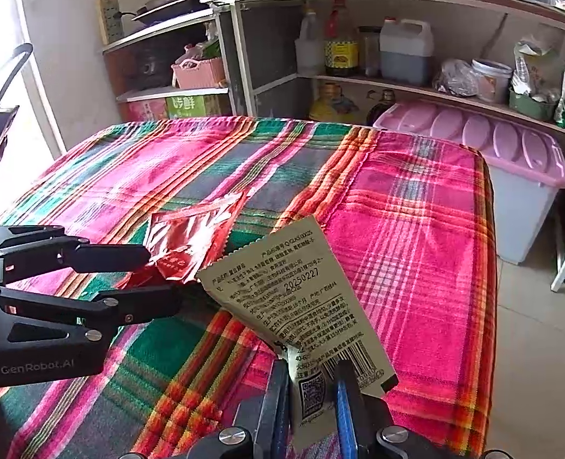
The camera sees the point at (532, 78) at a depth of 67 cm.
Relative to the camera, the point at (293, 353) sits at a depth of 11 cm.
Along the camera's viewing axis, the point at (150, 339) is 17 cm out.
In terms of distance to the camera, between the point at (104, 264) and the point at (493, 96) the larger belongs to the point at (493, 96).
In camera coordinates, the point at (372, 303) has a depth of 16 cm.
